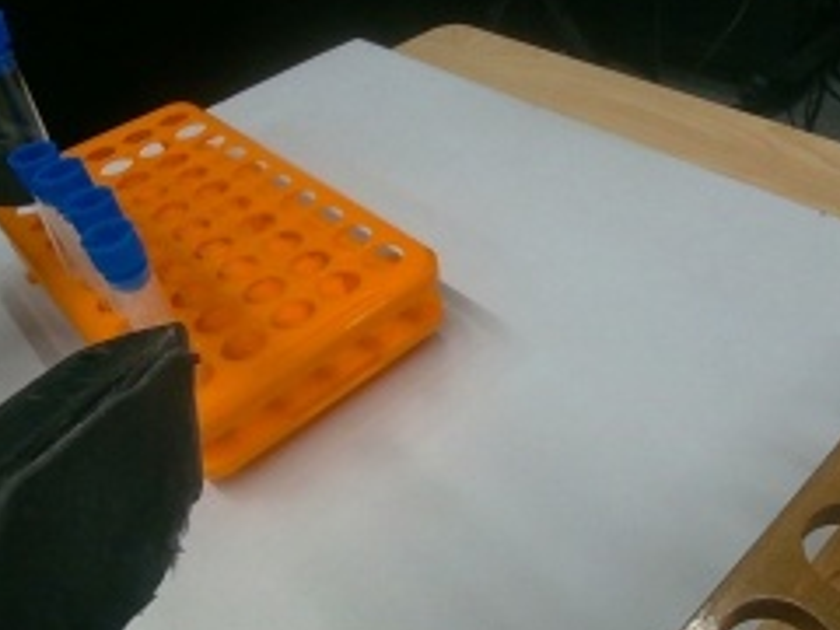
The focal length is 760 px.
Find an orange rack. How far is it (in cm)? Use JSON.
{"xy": [295, 281], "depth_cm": 31.2}
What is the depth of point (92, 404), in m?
0.068
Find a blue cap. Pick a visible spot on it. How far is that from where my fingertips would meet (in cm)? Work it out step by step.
Where the fingertips would meet: at (548, 355), depth ≈ 11.2 cm
Blue cap: at (110, 243), depth ≈ 23.2 cm
Forward = object depth - fingertip depth = 23.2 - 11.2 = 12.0 cm
Right of the fingertips ≈ -12.4 cm
Down from the fingertips ≈ -2.7 cm
Distance = sqrt(forward^2 + right^2 + down^2) = sqrt(12.0^2 + (-12.4)^2 + (-2.7)^2) = 17.5 cm
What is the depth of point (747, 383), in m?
0.306
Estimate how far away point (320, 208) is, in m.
0.368
